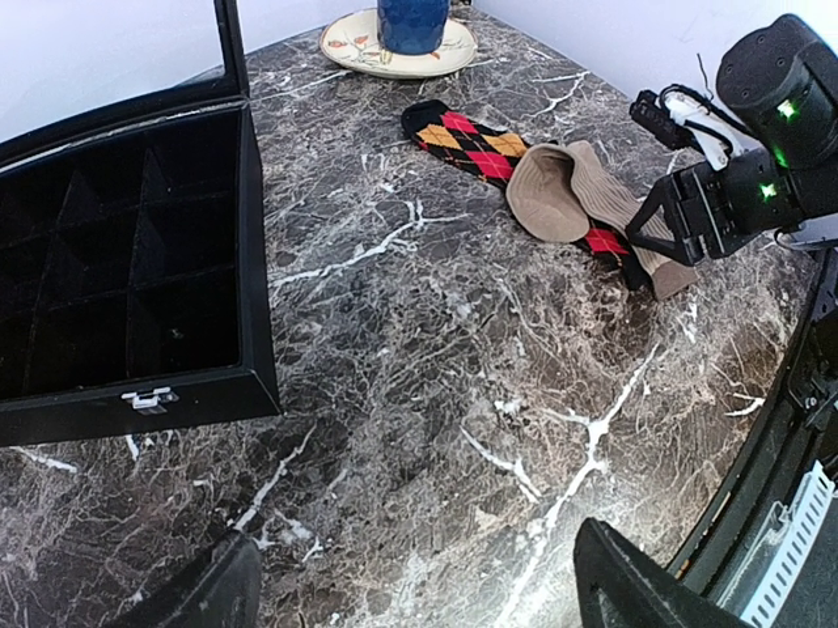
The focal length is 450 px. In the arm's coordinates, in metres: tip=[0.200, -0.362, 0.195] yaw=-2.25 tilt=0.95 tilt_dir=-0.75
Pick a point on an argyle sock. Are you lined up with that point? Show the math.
Argyle sock: at (485, 151)
Where the gripper would land if lowered straight down: (386, 553)
Error right in the picture ~ 0.092 m
Error up in the picture ~ 0.346 m
Picture right, in the arm's axes = (cos(yaw), sin(yaw)) = (cos(-2.25), sin(-2.25)) = (-0.628, -0.778)
Picture up, in the arm's axes = (-sin(yaw), cos(yaw)) = (0.778, -0.628)
Move = error right * picture right + error up * picture up = 0.092 * (-0.628, -0.778) + 0.346 * (0.778, -0.628) = (0.211, -0.289) m
Goal = tip + move = (0.200, -0.362) + (0.211, -0.289) = (0.411, -0.651) m
Distance to move = sqrt(0.211**2 + (-0.289)**2) = 0.358 m
Lined up (within 0.02 m)? 0.358 >= 0.02, so no
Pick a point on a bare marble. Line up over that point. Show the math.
Bare marble: at (485, 398)
Where the gripper would land if lowered straight down: (386, 553)
Error right in the picture ~ 0.067 m
Error up in the picture ~ 0.103 m
Picture right, in the arm's axes = (cos(yaw), sin(yaw)) = (cos(-2.25), sin(-2.25)) = (-0.628, -0.778)
Picture up, in the arm's axes = (-sin(yaw), cos(yaw)) = (0.778, -0.628)
Move = error right * picture right + error up * picture up = 0.067 * (-0.628, -0.778) + 0.103 * (0.778, -0.628) = (0.038, -0.117) m
Goal = tip + move = (0.200, -0.362) + (0.038, -0.117) = (0.238, -0.479) m
Distance to move = sqrt(0.038**2 + (-0.117)**2) = 0.123 m
Lined up already (within 0.02 m)? 0.123 >= 0.02, so no
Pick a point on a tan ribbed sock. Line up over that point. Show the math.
Tan ribbed sock: at (606, 202)
Where the gripper would land if lowered straight down: (386, 553)
Error right in the picture ~ 0.202 m
Error up in the picture ~ 0.284 m
Picture right, in the arm's axes = (cos(yaw), sin(yaw)) = (cos(-2.25), sin(-2.25)) = (-0.628, -0.778)
Picture up, in the arm's axes = (-sin(yaw), cos(yaw)) = (0.778, -0.628)
Move = error right * picture right + error up * picture up = 0.202 * (-0.628, -0.778) + 0.284 * (0.778, -0.628) = (0.094, -0.336) m
Goal = tip + move = (0.200, -0.362) + (0.094, -0.336) = (0.294, -0.698) m
Distance to move = sqrt(0.094**2 + (-0.336)**2) = 0.349 m
Lined up already (within 0.02 m)? 0.349 >= 0.02, so no
